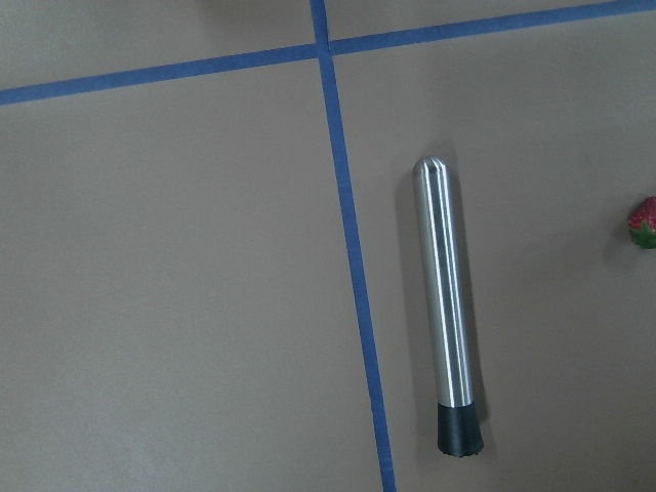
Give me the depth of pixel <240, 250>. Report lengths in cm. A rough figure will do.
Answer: 34 cm.
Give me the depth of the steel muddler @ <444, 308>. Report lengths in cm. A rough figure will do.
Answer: 33 cm.
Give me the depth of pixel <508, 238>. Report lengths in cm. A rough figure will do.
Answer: 34 cm.
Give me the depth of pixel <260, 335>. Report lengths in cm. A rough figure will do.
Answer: 34 cm.
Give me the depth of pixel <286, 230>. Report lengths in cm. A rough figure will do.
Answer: 34 cm.
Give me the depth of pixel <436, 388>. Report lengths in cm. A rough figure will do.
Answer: 35 cm.
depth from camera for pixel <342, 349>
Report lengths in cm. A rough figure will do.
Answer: Somewhere near 35 cm.
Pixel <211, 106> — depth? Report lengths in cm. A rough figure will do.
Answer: That's 33 cm.
